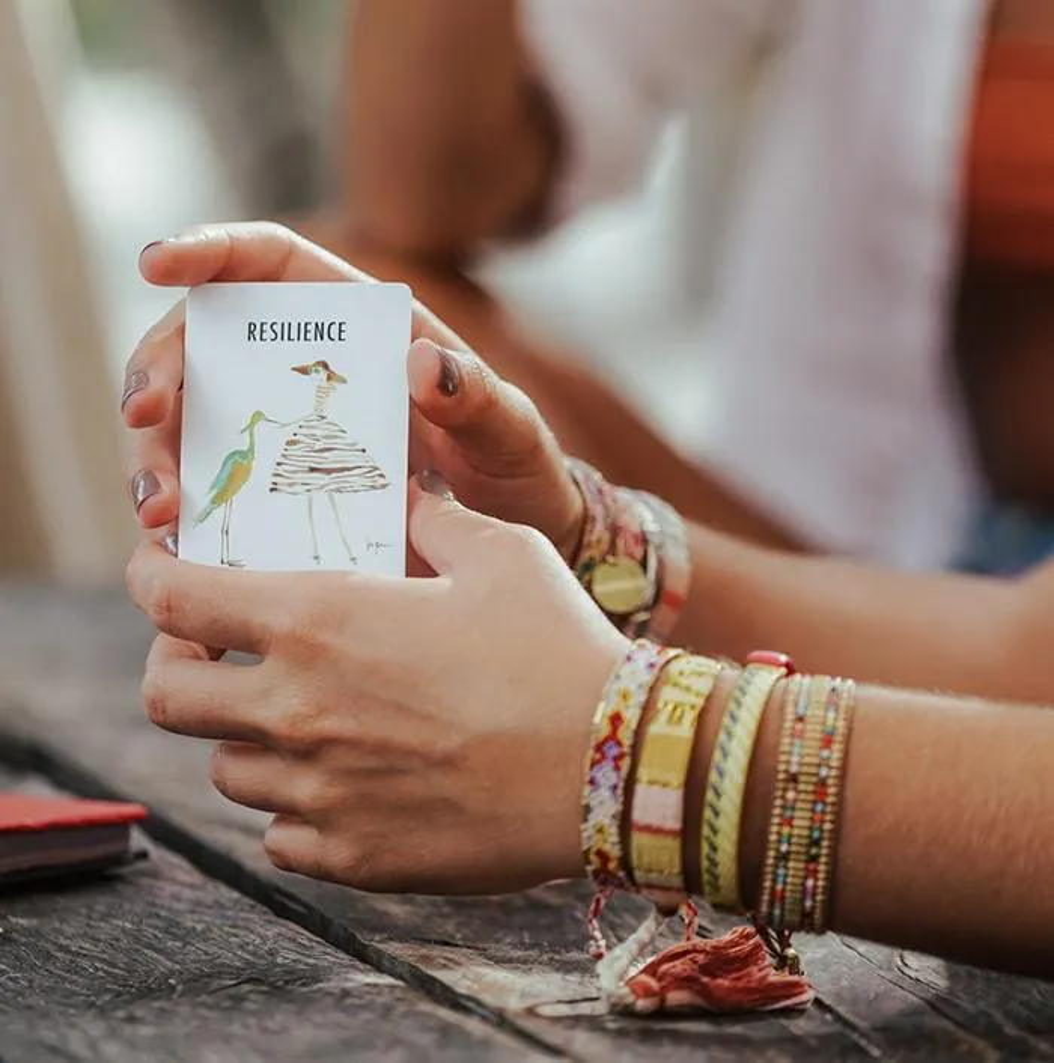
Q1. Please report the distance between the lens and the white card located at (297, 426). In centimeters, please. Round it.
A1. 77 centimeters.

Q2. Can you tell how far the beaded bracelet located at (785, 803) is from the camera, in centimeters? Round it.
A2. Around 71 centimeters.

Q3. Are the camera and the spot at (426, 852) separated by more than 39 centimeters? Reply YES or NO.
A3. YES

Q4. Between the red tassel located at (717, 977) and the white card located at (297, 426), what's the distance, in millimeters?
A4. Straight line: 188 millimeters.

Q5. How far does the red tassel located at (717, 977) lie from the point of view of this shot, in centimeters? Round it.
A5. It's 73 centimeters away.

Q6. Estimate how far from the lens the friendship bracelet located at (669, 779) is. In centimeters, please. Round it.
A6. About 71 centimeters from the camera.

